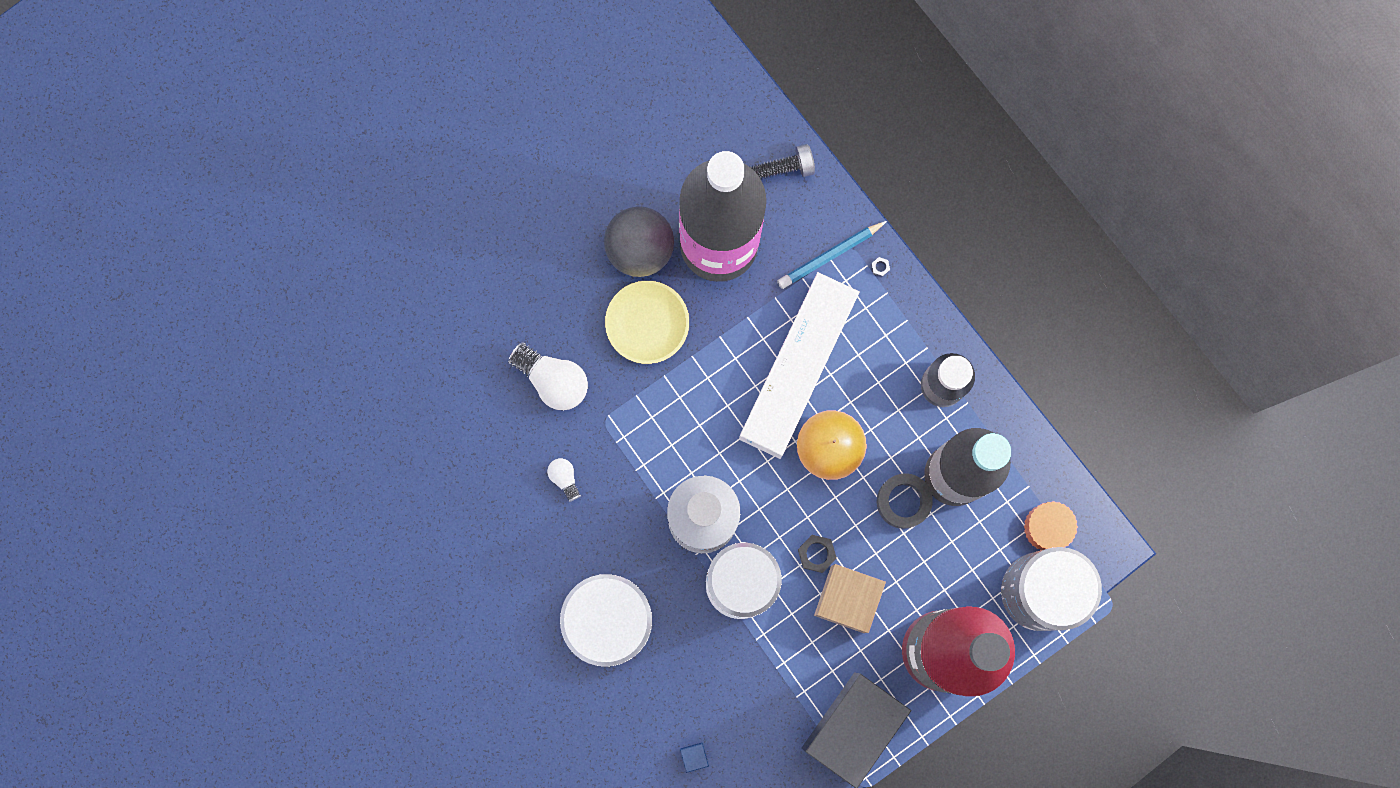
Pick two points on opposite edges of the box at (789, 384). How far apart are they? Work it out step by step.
Actual size ~ 17.4 cm
Opposite edges: (759, 448), (838, 282)
Size in the image = sqrt((838 - 759)**2 + (448 - 282)**2) = 184 px
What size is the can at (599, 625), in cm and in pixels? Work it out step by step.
Actual size ~ 8.4 cm
Opposite edges: (573, 652), (638, 588)
Size in the image = sqrt((638 - 573)**2 + (652 - 588)**2) = 91 px
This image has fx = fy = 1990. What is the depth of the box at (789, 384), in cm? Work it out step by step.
Distance = focal length * actual size / size in the image = 1990 * 17.4 / 184 = 188.2 cm
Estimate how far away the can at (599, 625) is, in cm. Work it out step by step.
Distance = focal length * actual size / size in the image = 1990 * 8.4 / 91 = 183.7 cm
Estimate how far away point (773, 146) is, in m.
1.936
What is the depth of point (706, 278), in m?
1.913
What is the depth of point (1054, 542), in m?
1.863
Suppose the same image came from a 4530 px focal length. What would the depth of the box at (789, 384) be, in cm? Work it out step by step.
Distance = focal length * actual size / size in the image = 4530 * 17.4 / 184 = 428.4 cm
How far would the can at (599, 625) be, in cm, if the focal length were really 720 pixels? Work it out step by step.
Distance = focal length * actual size / size in the image = 720 * 8.4 / 91 = 66.5 cm
